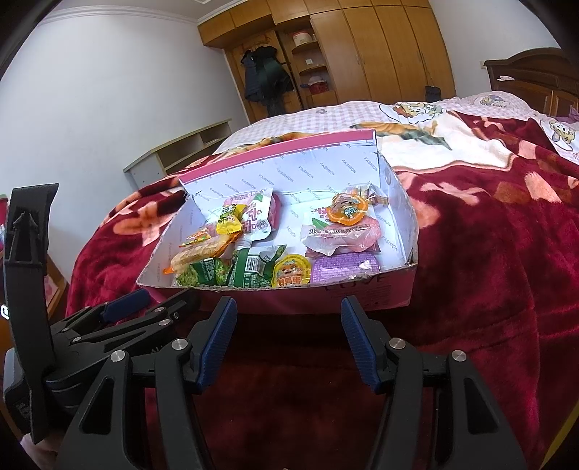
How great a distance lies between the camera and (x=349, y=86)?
2120mm

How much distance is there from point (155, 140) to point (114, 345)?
6.716 feet

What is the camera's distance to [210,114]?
2.256 meters

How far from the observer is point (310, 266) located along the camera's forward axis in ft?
0.637

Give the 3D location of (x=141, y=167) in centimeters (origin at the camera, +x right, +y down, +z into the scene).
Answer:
(-105.1, -53.4, 125.1)

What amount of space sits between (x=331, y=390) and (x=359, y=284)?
0.274 feet

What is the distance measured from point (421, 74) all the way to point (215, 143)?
252.9 centimetres

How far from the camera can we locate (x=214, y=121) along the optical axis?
2.319 meters

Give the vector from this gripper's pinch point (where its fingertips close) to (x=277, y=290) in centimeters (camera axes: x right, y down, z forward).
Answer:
(-1.0, -0.4, 2.0)

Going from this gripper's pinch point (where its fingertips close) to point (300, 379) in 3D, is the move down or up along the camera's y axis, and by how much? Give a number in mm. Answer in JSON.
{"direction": "down", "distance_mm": 71}

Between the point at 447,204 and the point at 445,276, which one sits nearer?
the point at 445,276

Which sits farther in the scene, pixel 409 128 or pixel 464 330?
pixel 409 128

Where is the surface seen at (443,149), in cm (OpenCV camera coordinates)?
(33.9, -20.7, 37.7)

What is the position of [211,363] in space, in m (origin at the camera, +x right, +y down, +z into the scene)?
(-0.030, 0.045, 0.072)

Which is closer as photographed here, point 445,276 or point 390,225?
point 445,276

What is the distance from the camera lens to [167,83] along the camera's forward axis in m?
1.567

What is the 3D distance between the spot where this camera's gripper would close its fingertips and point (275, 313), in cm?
6.5

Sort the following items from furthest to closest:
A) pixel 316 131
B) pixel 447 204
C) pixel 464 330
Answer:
1. pixel 316 131
2. pixel 447 204
3. pixel 464 330

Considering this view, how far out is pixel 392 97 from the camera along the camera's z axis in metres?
2.056

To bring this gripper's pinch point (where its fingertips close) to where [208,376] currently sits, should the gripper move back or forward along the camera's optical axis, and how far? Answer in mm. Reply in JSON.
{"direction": "back", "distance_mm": 63}

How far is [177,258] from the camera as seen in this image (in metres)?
0.249

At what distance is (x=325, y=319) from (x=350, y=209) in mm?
98

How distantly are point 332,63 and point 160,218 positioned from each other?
8.881ft

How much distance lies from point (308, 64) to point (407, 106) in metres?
2.565

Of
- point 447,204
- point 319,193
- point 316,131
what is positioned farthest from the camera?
point 316,131

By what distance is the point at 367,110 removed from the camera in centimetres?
74.4

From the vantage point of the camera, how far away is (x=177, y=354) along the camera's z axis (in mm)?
66
